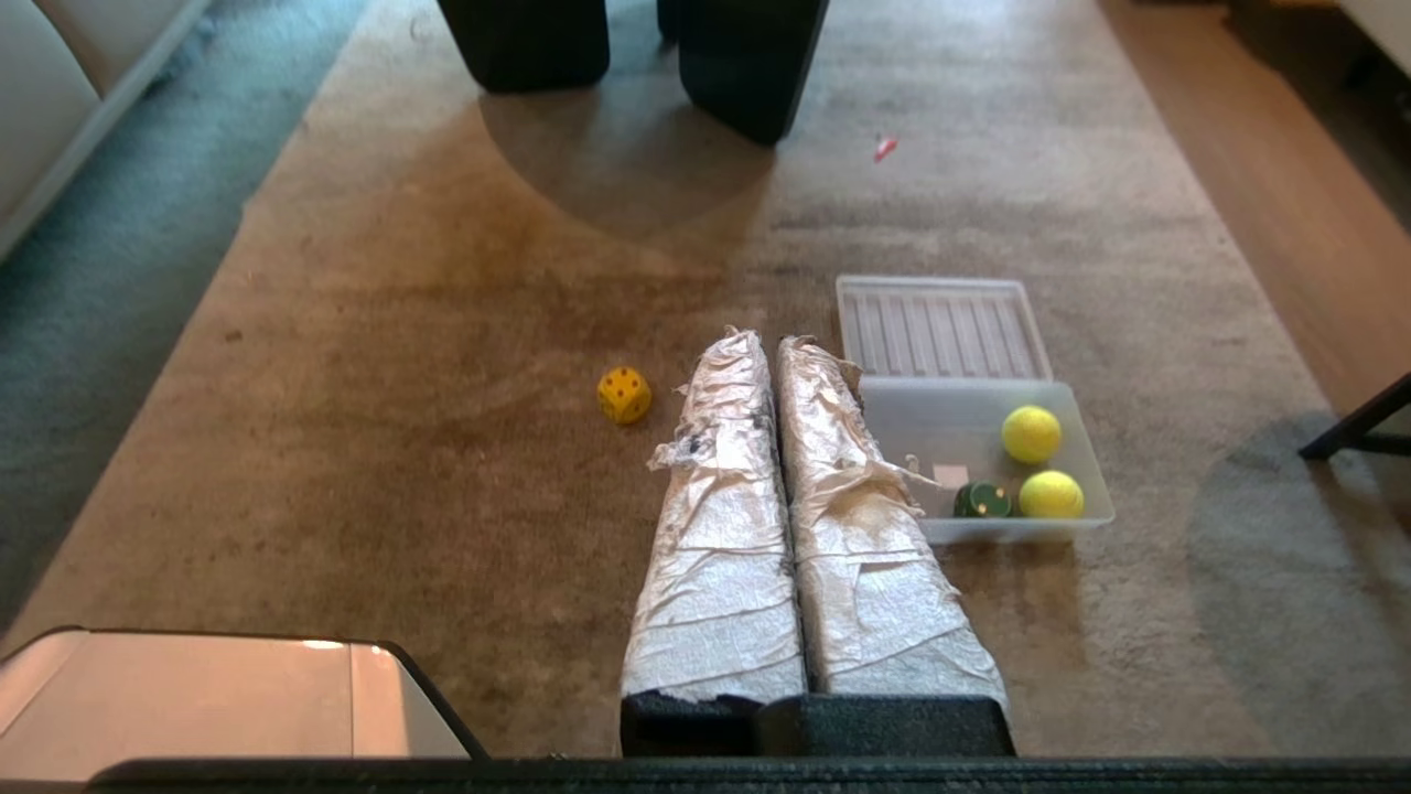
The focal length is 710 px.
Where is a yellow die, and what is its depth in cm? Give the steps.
Location: (624, 394)
Edge pixels: (617, 366), (632, 423)
Apparent size = √((632 - 617)² + (423 - 366)²) = 59 px
Real size ≈ 7.0 cm
Depth = focal length × real size / apparent size = 710 × 7.0 / 59 = 84.2 cm
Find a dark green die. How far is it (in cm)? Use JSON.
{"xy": [982, 501], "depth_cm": 77.1}
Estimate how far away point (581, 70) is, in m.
1.241
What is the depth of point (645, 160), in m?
1.159
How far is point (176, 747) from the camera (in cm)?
44.3
